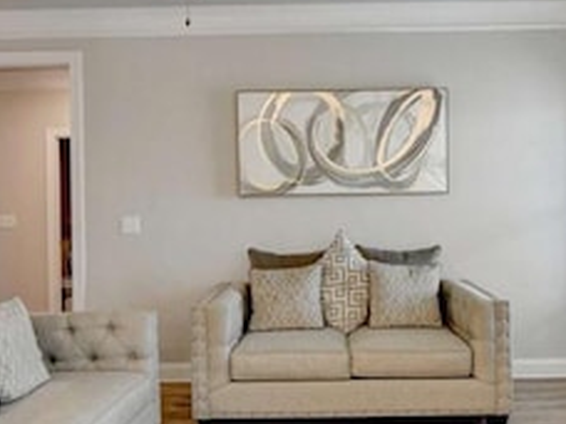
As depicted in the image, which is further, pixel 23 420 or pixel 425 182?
pixel 425 182

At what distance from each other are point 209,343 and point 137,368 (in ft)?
1.62

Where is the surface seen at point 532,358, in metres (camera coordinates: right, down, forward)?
(1.69, 0.99, 4.66)

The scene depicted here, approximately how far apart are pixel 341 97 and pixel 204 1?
1080 mm

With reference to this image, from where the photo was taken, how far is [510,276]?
468cm

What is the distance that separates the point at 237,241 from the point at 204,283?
367 millimetres

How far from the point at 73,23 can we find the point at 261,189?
1705 mm

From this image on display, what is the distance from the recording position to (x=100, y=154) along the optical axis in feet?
15.9

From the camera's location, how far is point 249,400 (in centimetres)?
370

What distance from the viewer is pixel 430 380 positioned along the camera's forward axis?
3657mm

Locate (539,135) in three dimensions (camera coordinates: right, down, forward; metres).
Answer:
(1.73, -0.52, 4.66)

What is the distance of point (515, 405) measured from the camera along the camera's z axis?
407 centimetres

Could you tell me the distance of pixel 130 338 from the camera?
334cm

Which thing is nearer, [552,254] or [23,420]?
[23,420]

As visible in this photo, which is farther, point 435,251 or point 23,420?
point 435,251

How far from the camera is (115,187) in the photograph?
485 centimetres

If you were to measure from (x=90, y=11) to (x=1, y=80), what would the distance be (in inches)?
87.3

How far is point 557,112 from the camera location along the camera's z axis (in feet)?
15.3

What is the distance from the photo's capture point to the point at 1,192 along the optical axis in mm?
6786

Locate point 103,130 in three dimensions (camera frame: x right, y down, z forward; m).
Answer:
(-1.22, -0.56, 4.84)

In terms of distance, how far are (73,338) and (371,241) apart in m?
2.15
